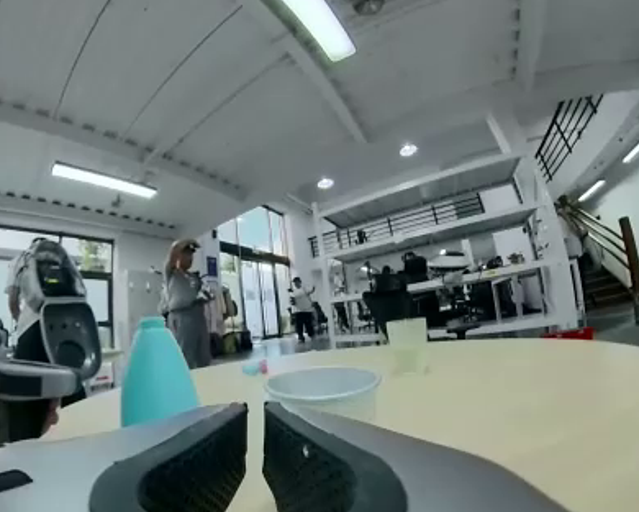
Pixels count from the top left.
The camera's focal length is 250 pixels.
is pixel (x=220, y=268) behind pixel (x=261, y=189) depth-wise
yes
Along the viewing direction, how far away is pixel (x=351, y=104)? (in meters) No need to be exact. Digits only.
2.5
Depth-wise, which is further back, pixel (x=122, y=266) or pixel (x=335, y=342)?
pixel (x=122, y=266)
